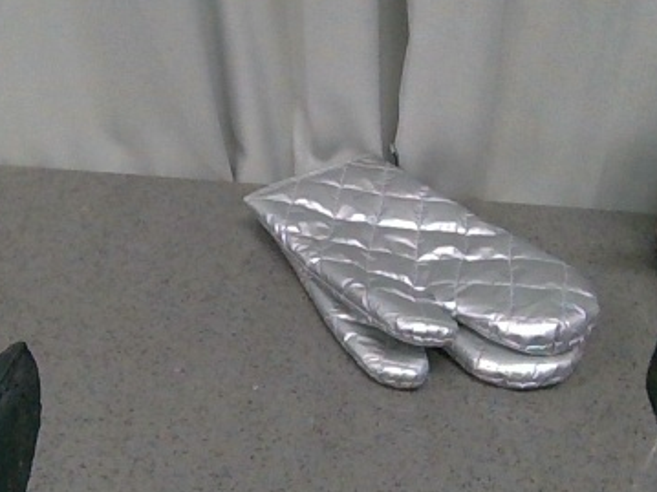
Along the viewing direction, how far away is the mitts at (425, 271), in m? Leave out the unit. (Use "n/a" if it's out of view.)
0.556
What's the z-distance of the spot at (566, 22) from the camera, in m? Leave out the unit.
0.608
